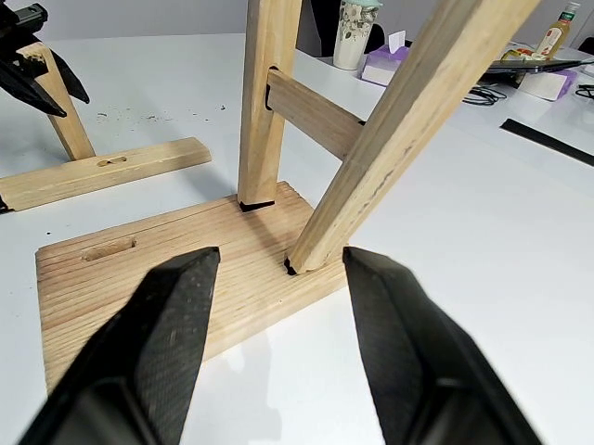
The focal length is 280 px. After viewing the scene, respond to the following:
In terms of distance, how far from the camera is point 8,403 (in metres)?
0.158

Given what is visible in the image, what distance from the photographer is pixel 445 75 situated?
110 millimetres

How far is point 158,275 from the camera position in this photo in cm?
7.4

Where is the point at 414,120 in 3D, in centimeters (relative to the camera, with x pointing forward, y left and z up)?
(12.4, -5.3, 5.2)

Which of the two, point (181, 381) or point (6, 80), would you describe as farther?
point (6, 80)

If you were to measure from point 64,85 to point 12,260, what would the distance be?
0.535ft

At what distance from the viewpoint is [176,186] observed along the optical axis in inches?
12.11

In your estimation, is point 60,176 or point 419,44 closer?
point 419,44

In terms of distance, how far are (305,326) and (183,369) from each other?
146 millimetres

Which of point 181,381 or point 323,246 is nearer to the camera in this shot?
point 181,381

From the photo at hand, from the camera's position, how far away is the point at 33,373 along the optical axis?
17.2 cm

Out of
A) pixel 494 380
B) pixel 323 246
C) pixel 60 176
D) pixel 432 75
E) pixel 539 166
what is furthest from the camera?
pixel 539 166

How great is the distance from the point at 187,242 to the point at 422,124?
18.5 cm

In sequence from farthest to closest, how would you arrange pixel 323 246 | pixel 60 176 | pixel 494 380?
pixel 60 176, pixel 323 246, pixel 494 380

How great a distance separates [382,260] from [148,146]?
332 millimetres

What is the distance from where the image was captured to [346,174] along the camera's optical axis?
0.508 feet

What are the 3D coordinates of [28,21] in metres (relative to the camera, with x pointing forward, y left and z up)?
(0.230, 0.226, 0.186)

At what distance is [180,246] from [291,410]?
14.3 centimetres

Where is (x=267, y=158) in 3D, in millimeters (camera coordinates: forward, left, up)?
(243, 22, 70)

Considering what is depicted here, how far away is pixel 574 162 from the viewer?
1.404 feet

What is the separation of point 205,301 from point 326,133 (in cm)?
12.8

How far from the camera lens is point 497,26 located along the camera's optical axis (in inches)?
3.91

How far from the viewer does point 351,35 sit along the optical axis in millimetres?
621
